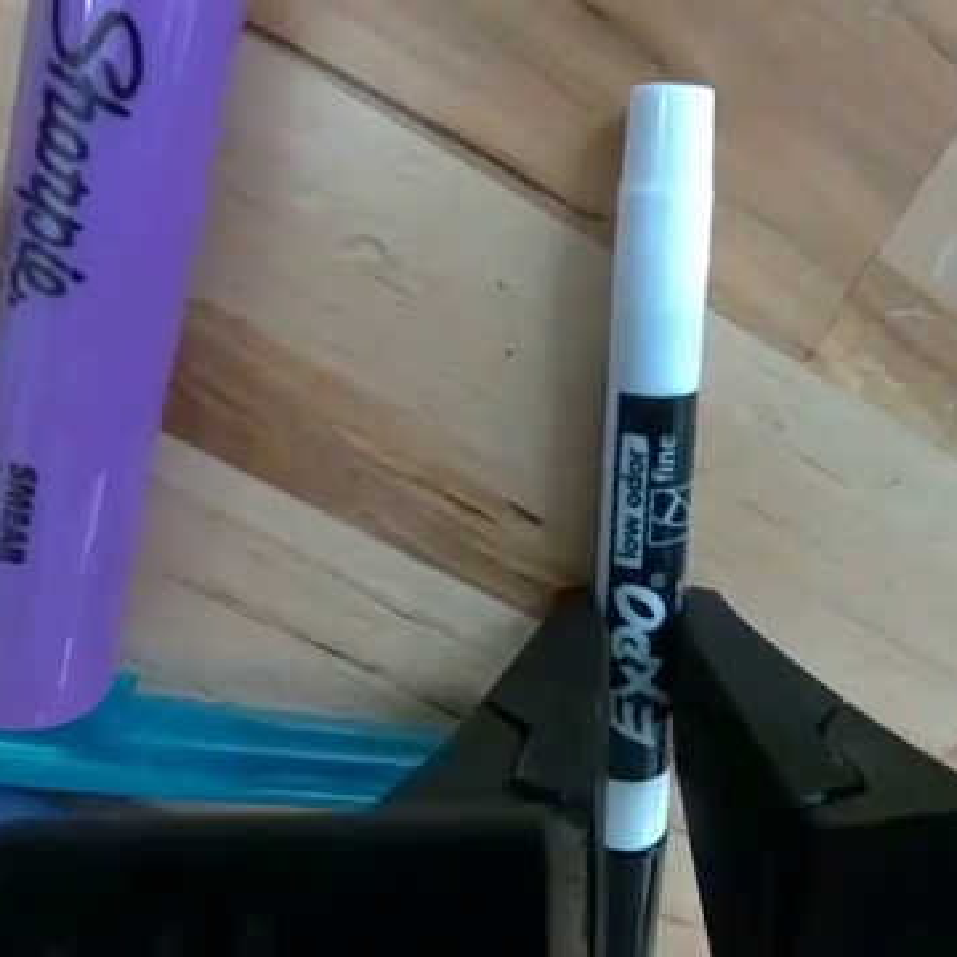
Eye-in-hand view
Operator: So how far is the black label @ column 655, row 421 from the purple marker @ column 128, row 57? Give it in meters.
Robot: Close to 0.056 m.
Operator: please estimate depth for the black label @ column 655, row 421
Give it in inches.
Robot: 3.5 in, roughly.
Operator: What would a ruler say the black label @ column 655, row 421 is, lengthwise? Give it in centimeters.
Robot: I make the black label @ column 655, row 421 about 4.3 cm.
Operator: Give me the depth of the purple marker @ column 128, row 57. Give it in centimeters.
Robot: 7.1 cm, roughly.
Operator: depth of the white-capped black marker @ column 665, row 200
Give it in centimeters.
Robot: About 8.3 cm.
